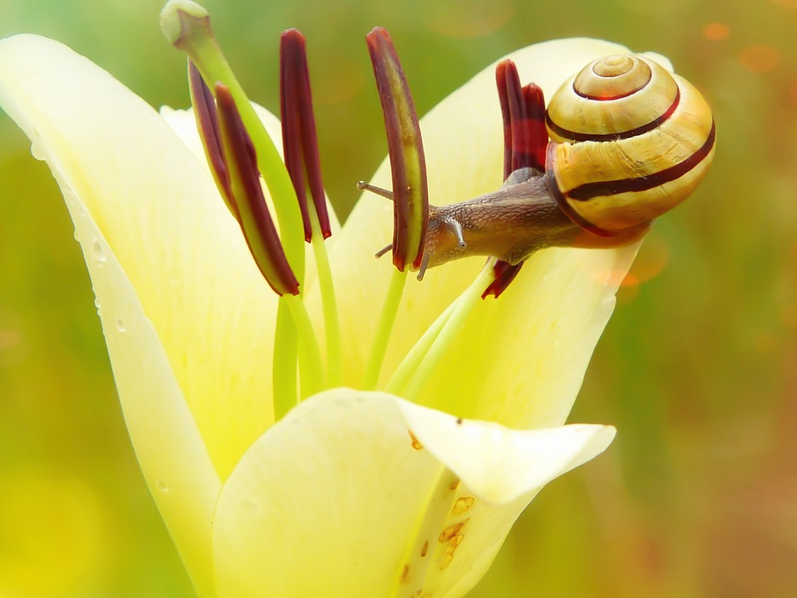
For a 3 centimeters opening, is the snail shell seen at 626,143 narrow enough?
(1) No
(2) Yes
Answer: (2)
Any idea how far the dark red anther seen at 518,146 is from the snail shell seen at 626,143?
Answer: 1.8 centimeters
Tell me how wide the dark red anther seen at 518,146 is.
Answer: 0.5 centimeters
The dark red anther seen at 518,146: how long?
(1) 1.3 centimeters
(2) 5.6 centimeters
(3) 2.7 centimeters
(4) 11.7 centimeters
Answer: (3)
